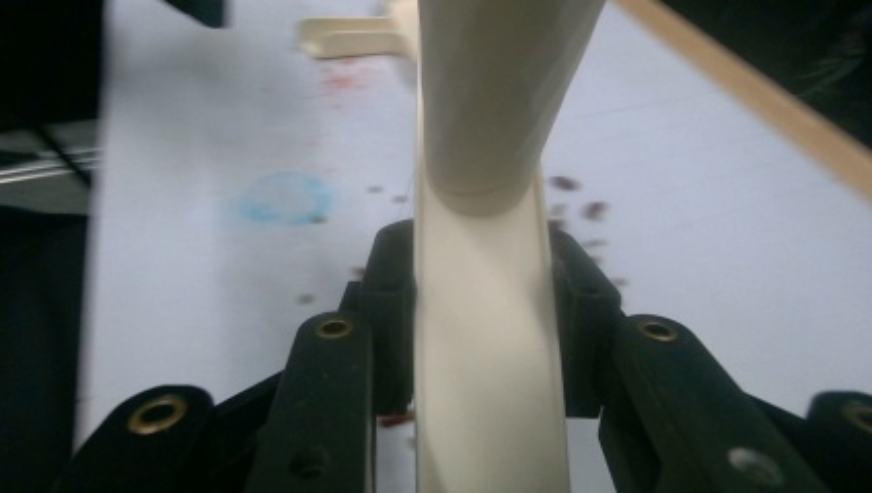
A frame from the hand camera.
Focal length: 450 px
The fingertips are 11.7 centimeters off the work surface.
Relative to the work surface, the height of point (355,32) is 2.1 centimeters.
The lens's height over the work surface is 20.9 centimeters.
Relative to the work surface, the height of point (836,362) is 0.0 centimeters.
